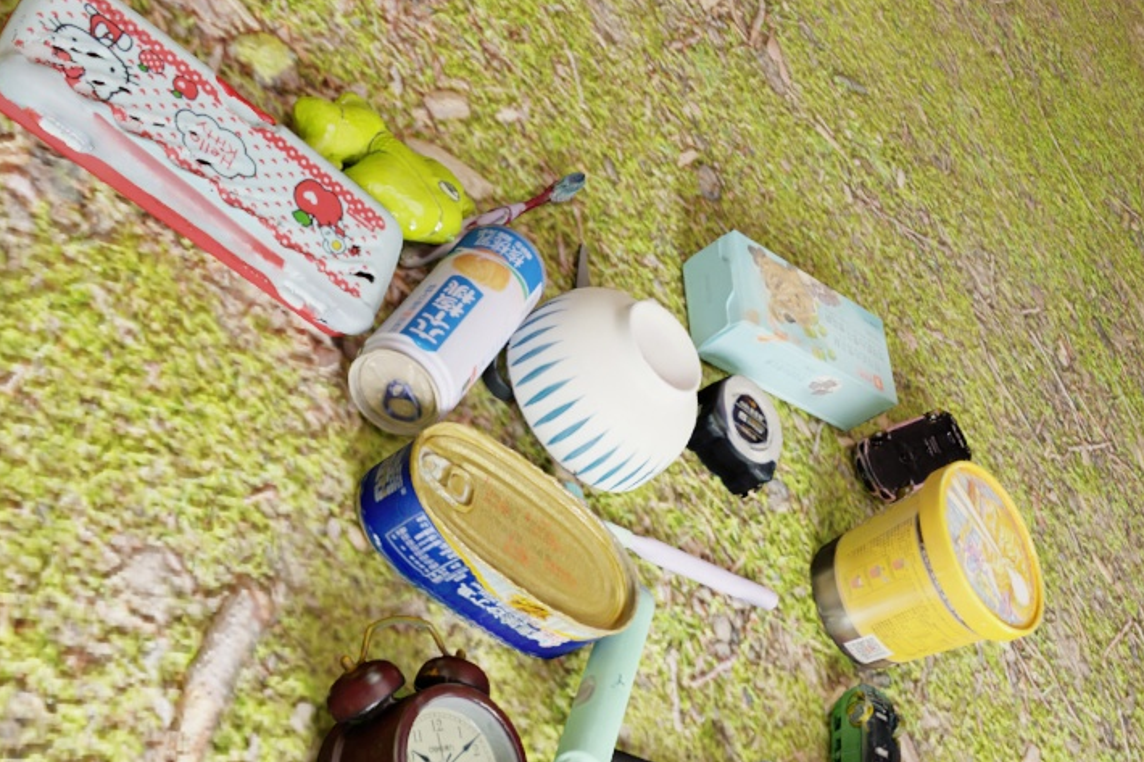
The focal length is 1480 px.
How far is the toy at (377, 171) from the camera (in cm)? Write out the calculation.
Endpoints: (304, 96), (450, 240)
Physical size ≈ 10.8 cm
Size in the image = sqrt((450 - 304)^2 + (240 - 96)^2) = 205 px
Depth = focal length * physical size / size in the image = 1480 * 10.8 / 205 = 78.0 cm
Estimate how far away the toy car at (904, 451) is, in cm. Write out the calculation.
Endpoints: (860, 481), (959, 426)
Physical size ≈ 8.5 cm
Size in the image = sqrt((959 - 860)^2 + (481 - 426)^2) = 113 px
Depth = focal length * physical size / size in the image = 1480 * 8.5 / 113 = 111.3 cm
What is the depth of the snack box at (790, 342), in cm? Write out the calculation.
Endpoints: (682, 271), (897, 403)
Physical size ≈ 17.4 cm
Size in the image = sqrt((897 - 682)^2 + (403 - 271)^2) = 252 px
Depth = focal length * physical size / size in the image = 1480 * 17.4 / 252 = 102.2 cm
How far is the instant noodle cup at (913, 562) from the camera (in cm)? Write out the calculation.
Endpoints: (826, 631), (1027, 530)
Physical size ≈ 14.7 cm
Size in the image = sqrt((1027 - 826)^2 + (631 - 530)^2) = 225 px
Depth = focal length * physical size / size in the image = 1480 * 14.7 / 225 = 96.7 cm
